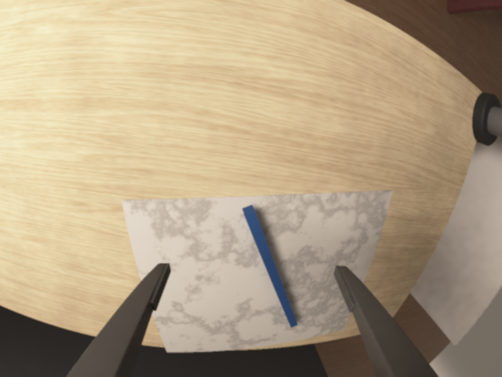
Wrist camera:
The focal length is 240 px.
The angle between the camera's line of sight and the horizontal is 66°.
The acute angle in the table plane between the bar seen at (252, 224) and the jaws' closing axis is 70°.
